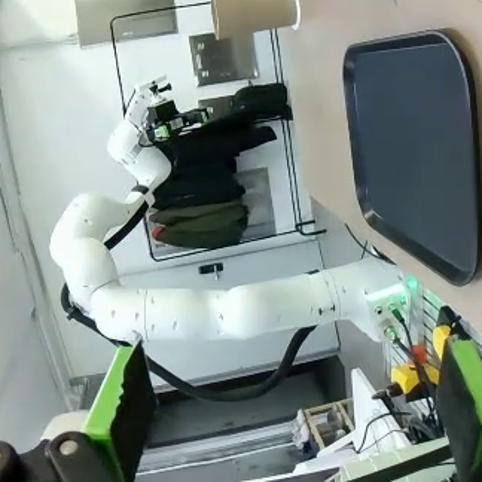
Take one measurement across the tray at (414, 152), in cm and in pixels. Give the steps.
Real size: about 26.5 cm
Edges: (404, 36), (429, 266)
Size in pixels = sqrt((429 - 404)^2 + (266 - 36)^2) = 231 px
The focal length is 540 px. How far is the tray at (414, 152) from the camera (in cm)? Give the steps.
Depth = focal length * real size / size in pixels = 540 * 26.5 / 231 = 61.9 cm
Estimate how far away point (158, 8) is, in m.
3.953
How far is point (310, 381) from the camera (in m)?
5.756
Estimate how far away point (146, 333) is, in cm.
100.1
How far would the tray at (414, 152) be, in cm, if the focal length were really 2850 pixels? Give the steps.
Depth = focal length * real size / size in pixels = 2850 * 26.5 / 231 = 326.9 cm
